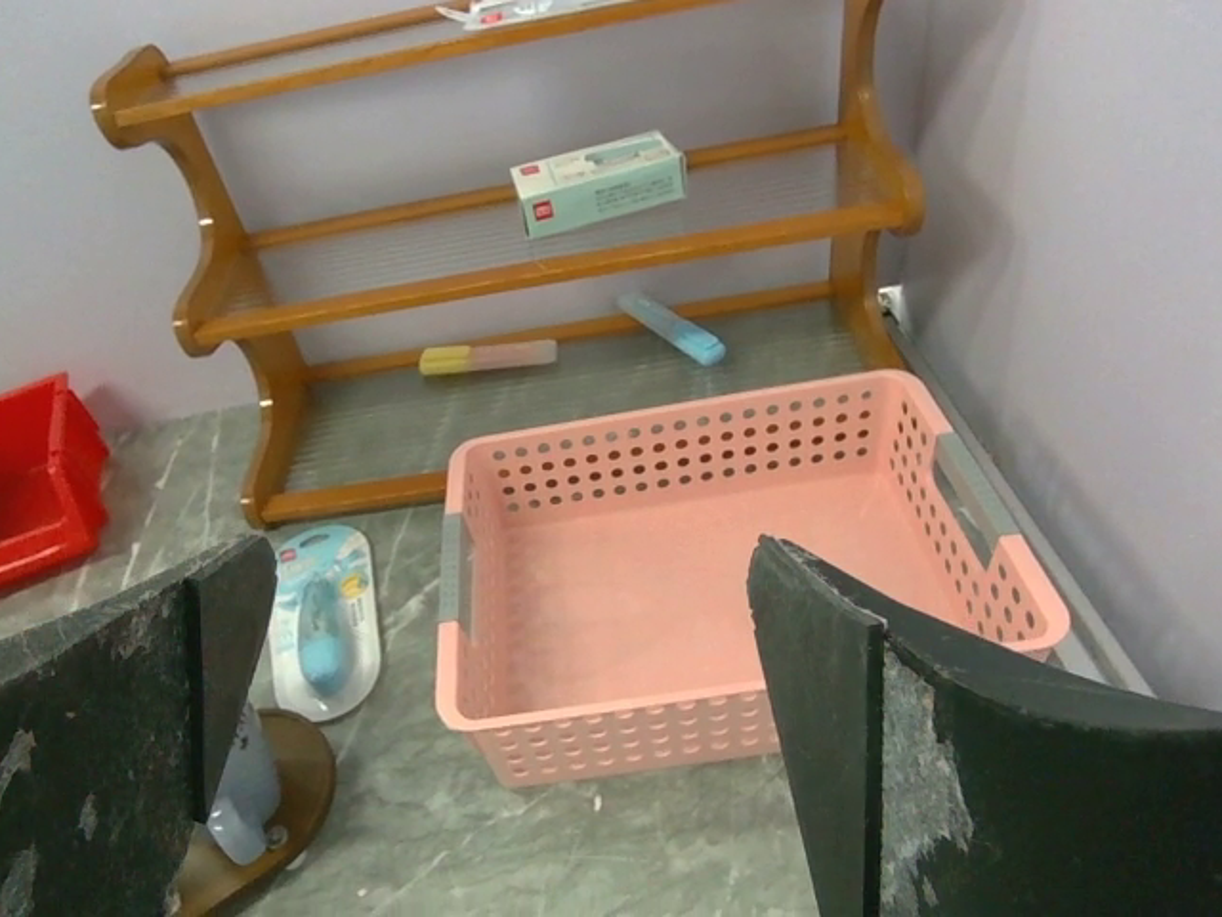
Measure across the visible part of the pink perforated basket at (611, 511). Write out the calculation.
Actual size ≈ 21.5 cm
Opposite edges: (709, 399), (767, 751)
Size in the image = sqrt((767 - 709)^2 + (751 - 399)^2) = 357 px
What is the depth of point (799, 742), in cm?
12.0
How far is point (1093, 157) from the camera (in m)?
0.436
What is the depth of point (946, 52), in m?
0.568
